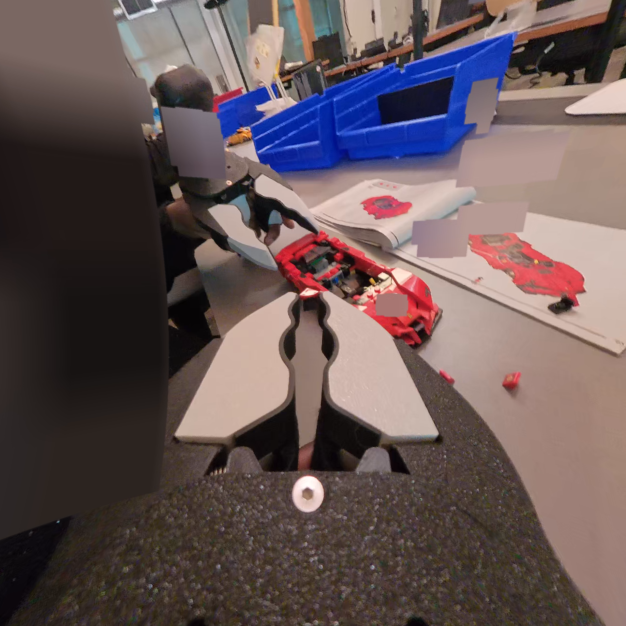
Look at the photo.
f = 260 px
**What's the depth to pixel x=304, y=265? Tell me briefly.**
0.272 m from the camera.

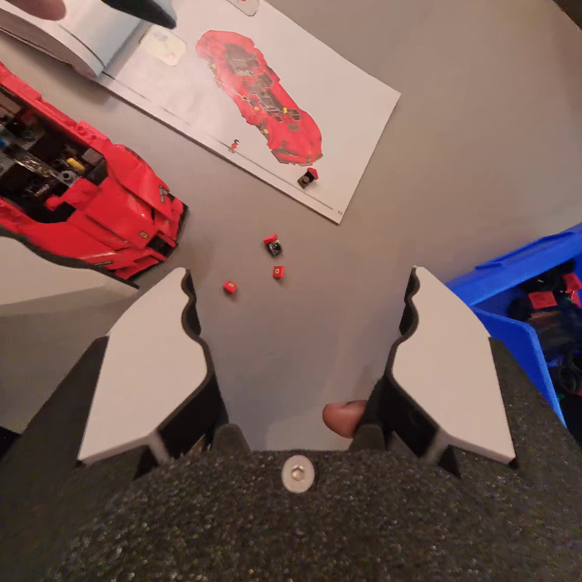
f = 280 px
**What's the depth to pixel x=211, y=197? Tell me briefly.**
0.191 m from the camera.

